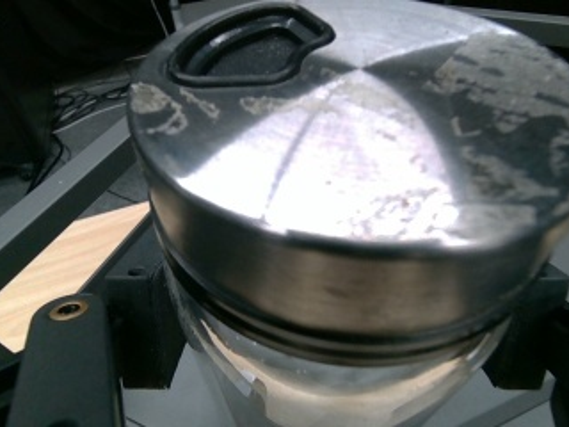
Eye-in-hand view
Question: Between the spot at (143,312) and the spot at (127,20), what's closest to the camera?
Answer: The spot at (143,312)

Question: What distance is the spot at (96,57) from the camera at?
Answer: 2.26 m

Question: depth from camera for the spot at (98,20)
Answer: 2.14 m

